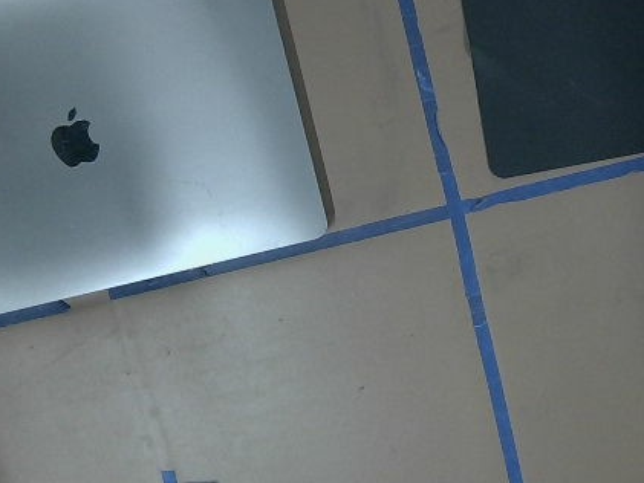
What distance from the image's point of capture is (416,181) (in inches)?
19.12

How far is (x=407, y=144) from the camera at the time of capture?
1.583 ft

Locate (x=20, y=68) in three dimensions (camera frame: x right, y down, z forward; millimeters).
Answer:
(-201, -116, 491)

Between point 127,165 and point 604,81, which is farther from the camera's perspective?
point 127,165

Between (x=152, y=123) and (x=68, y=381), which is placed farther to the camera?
(x=68, y=381)

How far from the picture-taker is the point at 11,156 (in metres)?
0.500

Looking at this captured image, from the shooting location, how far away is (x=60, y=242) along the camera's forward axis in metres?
0.506

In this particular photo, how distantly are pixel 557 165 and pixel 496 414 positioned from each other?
0.185 meters

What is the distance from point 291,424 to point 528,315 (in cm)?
18.9

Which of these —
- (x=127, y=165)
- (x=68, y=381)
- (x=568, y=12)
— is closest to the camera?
(x=568, y=12)

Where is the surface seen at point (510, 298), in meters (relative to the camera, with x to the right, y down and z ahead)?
(0.133, 0.041, 0.492)

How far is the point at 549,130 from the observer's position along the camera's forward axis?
472 mm

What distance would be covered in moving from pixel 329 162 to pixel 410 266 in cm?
9.2

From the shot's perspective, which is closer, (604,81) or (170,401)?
(604,81)

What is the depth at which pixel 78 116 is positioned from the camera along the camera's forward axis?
492mm

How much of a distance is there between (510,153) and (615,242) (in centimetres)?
9.8

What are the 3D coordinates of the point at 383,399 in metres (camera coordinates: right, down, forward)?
(0.044, 0.115, 0.511)

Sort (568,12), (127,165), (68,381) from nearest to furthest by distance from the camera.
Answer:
(568,12), (127,165), (68,381)

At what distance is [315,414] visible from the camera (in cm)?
51.7

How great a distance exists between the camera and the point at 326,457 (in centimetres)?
52.2

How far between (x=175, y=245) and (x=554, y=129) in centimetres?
27.3

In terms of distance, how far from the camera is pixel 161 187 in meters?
0.495

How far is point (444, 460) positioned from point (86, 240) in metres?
0.299
